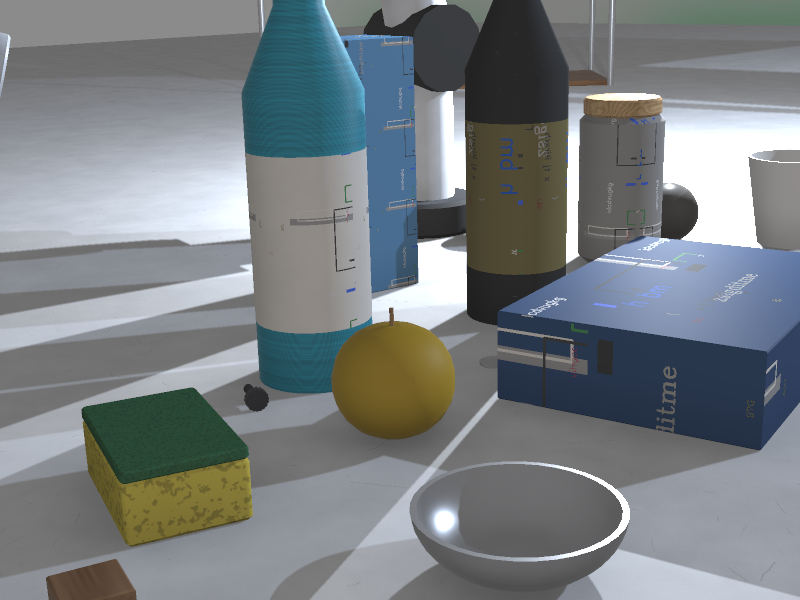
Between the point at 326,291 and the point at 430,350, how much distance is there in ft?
0.346

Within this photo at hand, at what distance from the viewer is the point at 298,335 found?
27.37 inches

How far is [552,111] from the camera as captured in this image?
31.21 inches

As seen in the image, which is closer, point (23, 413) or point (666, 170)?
point (23, 413)

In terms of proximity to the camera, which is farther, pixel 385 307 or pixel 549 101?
pixel 385 307

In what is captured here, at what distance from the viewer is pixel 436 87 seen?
42.66 inches

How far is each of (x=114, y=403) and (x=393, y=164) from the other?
39.1 cm

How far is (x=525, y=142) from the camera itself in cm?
79.1

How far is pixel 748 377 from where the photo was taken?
1.956 feet

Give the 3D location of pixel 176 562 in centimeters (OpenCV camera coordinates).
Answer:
(-10.1, 11.9, 50.3)

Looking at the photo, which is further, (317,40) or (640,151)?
(640,151)

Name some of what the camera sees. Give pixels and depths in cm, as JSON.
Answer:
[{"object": "bolt", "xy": [255, 398], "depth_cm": 67.5}, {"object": "box", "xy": [663, 340], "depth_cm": 61.8}]

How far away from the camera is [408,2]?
1071 mm

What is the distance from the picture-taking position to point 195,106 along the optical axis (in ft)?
7.901

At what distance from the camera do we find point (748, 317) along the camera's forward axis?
646mm

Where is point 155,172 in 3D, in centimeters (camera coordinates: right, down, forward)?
(-34.3, -17.9, 156.4)

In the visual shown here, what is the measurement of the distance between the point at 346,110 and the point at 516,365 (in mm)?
185

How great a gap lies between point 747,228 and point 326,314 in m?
0.593
